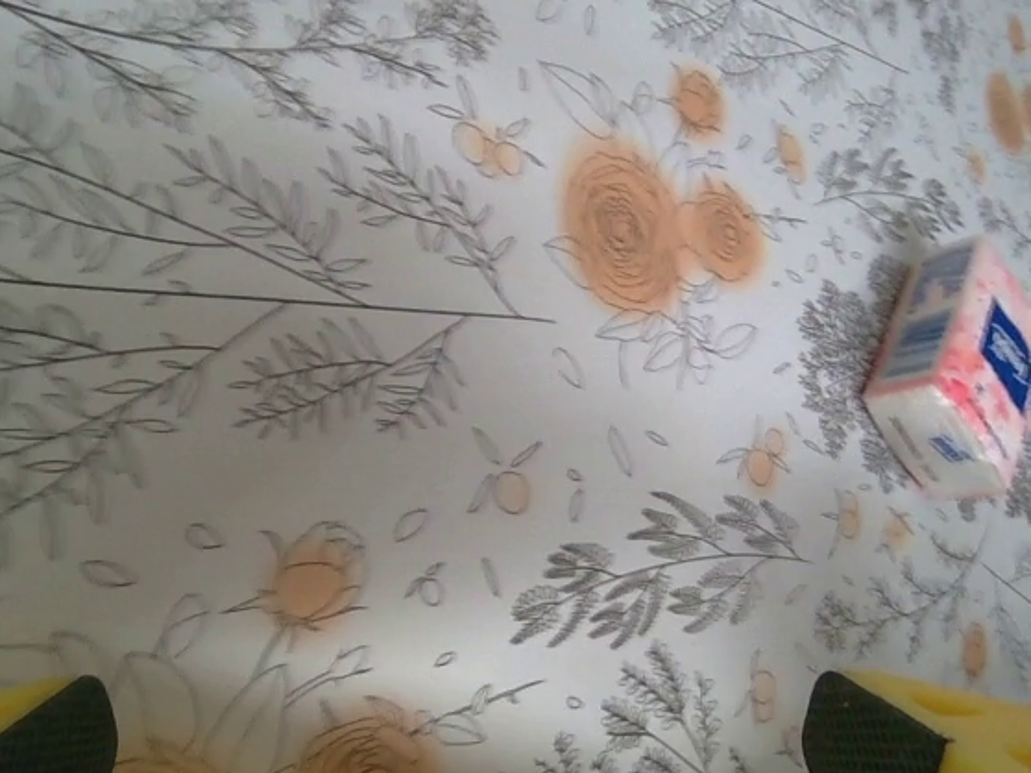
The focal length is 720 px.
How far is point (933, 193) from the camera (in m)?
0.285
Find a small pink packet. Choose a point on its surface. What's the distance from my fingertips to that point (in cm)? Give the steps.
Where the fingertips would meet: pixel (459, 708), depth ≈ 9.4 cm
Small pink packet: pixel (952, 367), depth ≈ 21.9 cm
Forward = object depth − fingertip depth = 21.9 − 9.4 = 12.5 cm
Right of the fingertips ≈ 15.4 cm
Down from the fingertips ≈ -5.8 cm
Total distance = √(forward² + right² + down²) = √(12.5² + 15.4² + (-5.8)²) = 20.7 cm
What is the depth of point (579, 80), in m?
0.181
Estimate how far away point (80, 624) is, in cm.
10.8
